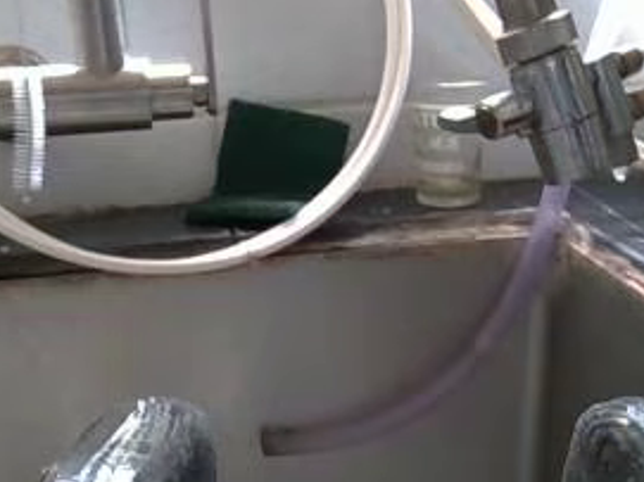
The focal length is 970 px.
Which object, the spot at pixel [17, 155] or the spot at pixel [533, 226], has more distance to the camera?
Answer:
The spot at pixel [533, 226].
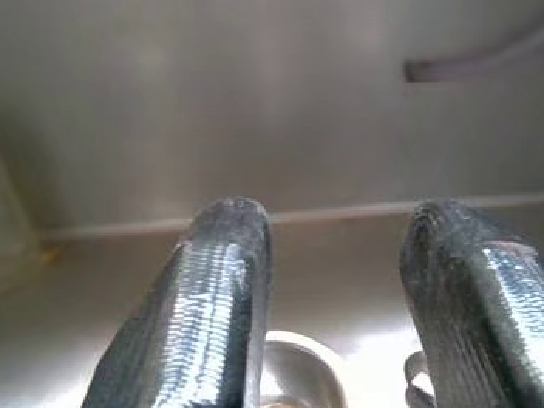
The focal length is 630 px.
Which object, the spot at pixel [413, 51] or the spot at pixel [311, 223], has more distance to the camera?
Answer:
The spot at pixel [311, 223].
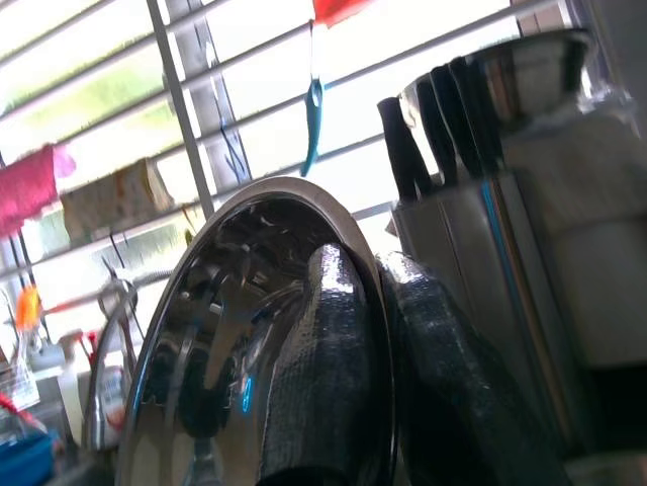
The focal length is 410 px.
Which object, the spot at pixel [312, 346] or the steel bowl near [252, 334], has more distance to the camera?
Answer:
The steel bowl near [252, 334].
